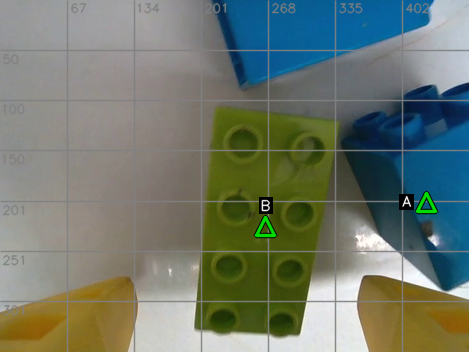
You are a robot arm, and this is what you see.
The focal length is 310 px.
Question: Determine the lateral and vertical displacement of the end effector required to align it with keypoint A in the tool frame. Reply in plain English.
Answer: 0.042 m to the right and 0.035 m up, then it's aligned.

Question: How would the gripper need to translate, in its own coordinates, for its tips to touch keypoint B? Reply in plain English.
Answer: 0.005 m to the right, 0.025 m up and 0.001 m back, relative to the hand.

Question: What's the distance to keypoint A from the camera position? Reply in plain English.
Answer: It's 0.072 m away.

